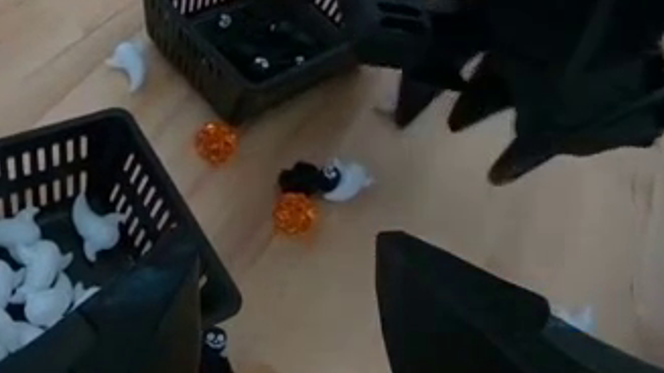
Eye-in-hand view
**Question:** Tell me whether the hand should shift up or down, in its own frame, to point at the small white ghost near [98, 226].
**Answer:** Down

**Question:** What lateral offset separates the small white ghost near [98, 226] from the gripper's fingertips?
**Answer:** Left by 81 millimeters

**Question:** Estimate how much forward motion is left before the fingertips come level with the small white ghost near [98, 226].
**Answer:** 186 millimeters

